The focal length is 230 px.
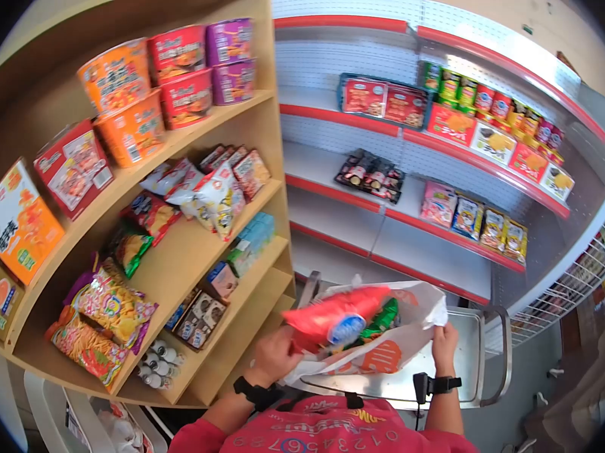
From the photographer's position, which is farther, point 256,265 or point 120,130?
point 256,265

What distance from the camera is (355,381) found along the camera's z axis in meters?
0.88

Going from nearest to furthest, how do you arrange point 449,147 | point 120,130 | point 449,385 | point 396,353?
1. point 120,130
2. point 449,385
3. point 396,353
4. point 449,147

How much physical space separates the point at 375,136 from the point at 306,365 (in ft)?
3.16

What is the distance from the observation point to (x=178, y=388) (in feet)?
1.81

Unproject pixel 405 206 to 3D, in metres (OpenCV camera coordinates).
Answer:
(0.396, -0.079, 0.830)

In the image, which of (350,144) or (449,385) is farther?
(350,144)

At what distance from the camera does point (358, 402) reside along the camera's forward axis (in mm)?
353

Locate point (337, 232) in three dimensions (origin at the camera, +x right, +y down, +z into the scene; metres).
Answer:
(0.184, 0.032, 1.227)

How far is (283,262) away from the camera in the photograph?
1.09 meters

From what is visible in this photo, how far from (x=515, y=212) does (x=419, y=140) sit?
73.3cm

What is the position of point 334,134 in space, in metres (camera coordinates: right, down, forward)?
(0.157, -0.458, 1.085)

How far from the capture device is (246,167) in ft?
2.21

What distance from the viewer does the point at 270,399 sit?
14.13 inches

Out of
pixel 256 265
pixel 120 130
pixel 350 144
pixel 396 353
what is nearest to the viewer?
pixel 120 130

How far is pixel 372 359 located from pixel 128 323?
0.62 metres

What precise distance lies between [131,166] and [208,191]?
0.729 ft

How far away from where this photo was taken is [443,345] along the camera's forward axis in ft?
1.17

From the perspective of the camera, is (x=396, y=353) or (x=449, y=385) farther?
(x=396, y=353)

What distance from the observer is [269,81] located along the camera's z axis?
1.675ft

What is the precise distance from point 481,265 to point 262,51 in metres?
1.31

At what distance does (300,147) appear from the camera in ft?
4.20

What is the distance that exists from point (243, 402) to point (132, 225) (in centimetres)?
56.2
